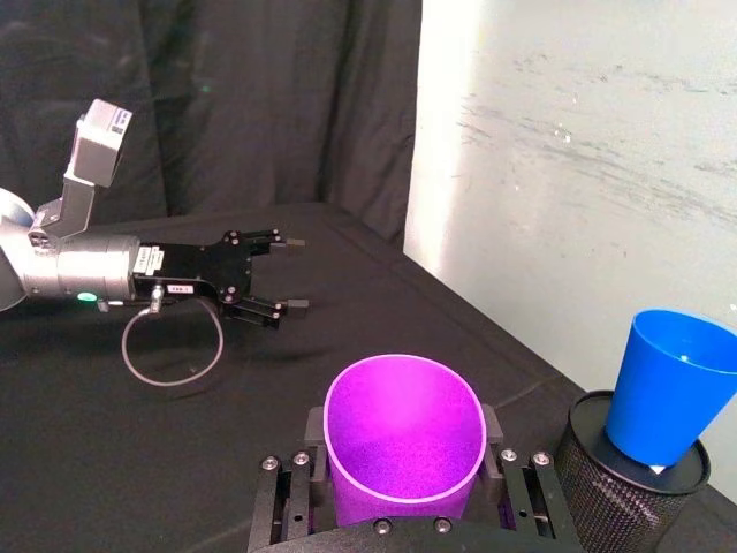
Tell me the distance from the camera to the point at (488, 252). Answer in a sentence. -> In camera coordinates, the point at (488, 252) has a depth of 97.2 centimetres.
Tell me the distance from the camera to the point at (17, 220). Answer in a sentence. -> In camera coordinates, the point at (17, 220) has a depth of 37.6 centimetres.
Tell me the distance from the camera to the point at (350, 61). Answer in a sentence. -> In camera coordinates, the point at (350, 61) has a depth of 86.4 centimetres.
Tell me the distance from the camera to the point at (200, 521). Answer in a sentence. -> In camera coordinates, the point at (200, 521) has a depth of 32.2 centimetres.
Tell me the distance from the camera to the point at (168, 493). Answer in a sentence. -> In camera coordinates, the point at (168, 493) has a depth of 33.9 centimetres.
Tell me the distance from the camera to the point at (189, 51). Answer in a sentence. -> In camera coordinates, the point at (189, 51) has a depth of 71.4 centimetres.
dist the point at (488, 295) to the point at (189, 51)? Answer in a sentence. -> From the point at (488, 295) to the point at (189, 51) it is 73.6 centimetres.
